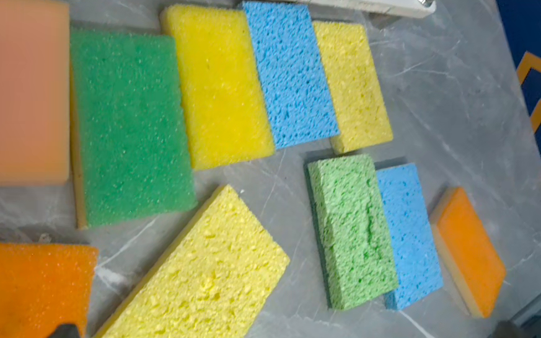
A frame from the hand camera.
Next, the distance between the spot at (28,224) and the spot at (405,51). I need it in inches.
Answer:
16.7
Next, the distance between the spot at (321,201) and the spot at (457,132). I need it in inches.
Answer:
10.7
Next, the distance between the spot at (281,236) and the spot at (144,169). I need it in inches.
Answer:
5.1
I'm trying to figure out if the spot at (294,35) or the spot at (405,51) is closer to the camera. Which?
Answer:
spot at (294,35)
